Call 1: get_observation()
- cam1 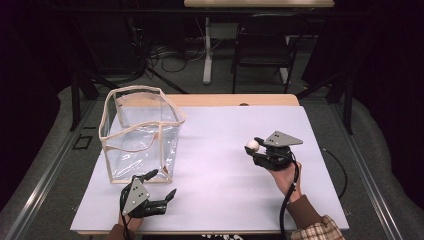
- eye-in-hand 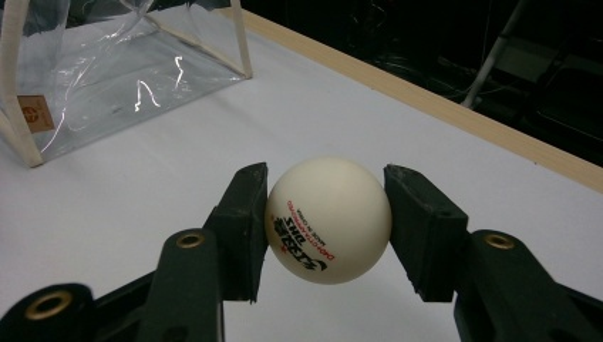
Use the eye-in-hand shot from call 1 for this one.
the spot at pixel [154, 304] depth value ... 5.0 cm
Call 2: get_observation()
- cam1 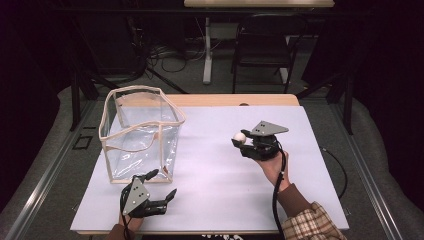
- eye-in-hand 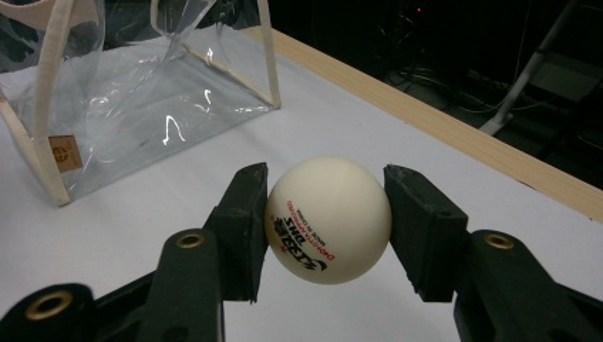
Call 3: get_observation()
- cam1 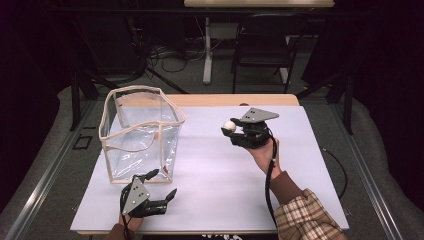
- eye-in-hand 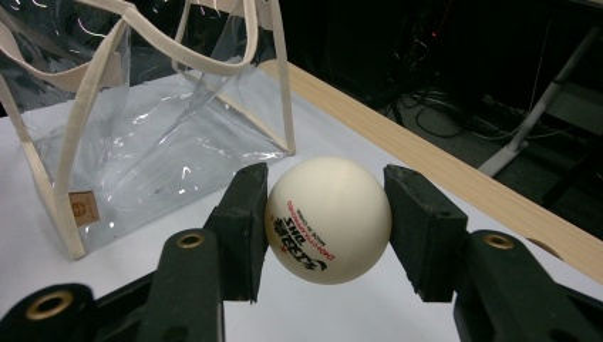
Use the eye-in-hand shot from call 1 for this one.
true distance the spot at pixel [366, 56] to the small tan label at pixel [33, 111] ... 176.4 cm
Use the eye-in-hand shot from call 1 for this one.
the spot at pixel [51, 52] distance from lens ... 26.1 cm
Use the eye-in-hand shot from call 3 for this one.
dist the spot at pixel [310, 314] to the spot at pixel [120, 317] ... 20.9 cm
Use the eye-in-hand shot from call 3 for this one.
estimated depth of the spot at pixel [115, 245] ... 28.0 cm
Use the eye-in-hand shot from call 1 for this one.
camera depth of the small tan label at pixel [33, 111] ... 26.0 cm
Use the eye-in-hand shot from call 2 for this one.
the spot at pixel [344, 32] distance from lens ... 154.0 cm
